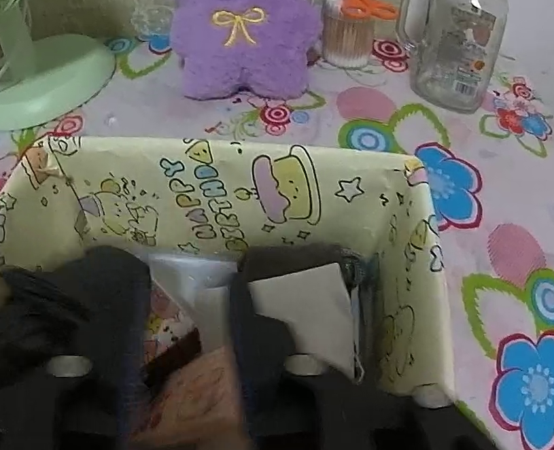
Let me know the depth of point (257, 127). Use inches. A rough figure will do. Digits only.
14
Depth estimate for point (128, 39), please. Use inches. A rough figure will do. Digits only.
18
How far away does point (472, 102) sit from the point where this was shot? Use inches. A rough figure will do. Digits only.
14
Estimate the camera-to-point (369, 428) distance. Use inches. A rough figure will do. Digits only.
3
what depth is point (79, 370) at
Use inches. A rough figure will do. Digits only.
3
